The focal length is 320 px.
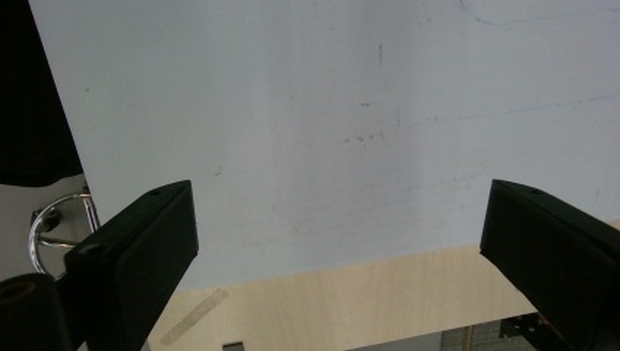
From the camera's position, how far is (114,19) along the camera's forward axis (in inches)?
8.55

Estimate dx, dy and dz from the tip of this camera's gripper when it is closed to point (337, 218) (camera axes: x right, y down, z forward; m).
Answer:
(0.016, 0.032, 0.169)

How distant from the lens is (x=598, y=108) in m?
0.288

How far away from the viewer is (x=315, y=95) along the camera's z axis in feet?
0.819

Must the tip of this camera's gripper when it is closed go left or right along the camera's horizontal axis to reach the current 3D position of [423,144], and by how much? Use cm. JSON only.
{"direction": "right", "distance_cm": 8.9}

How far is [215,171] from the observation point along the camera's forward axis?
255mm

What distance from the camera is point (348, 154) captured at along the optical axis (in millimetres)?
267

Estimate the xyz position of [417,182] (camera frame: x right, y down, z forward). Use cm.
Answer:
(9.6, 0.6, 28.3)

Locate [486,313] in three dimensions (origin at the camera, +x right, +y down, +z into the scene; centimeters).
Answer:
(20.2, 15.8, 36.0)

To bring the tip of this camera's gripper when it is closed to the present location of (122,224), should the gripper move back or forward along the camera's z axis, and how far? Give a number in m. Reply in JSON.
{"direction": "back", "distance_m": 0.042}

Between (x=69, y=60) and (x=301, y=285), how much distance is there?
10.50 inches

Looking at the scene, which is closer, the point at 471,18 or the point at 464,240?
the point at 471,18

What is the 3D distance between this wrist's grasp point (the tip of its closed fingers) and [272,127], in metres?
0.151

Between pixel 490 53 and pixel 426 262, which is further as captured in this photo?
pixel 426 262

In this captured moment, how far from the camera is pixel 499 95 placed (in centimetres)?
27.2

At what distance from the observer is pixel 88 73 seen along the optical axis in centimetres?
22.4

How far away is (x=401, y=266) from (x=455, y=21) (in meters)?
0.229

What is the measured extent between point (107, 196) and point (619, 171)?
0.467m

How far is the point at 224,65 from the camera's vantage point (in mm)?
234

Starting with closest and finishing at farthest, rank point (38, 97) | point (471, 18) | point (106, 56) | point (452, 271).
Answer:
point (106, 56), point (471, 18), point (38, 97), point (452, 271)

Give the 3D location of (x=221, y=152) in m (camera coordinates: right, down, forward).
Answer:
(-0.070, -0.018, 0.252)

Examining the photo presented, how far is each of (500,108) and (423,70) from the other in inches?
3.21

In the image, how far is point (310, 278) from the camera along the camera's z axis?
0.315 m

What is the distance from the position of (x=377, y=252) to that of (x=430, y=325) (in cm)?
13.3

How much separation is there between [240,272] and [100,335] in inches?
9.02

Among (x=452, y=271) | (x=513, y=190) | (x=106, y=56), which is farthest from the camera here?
(x=452, y=271)

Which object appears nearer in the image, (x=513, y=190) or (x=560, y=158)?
(x=513, y=190)
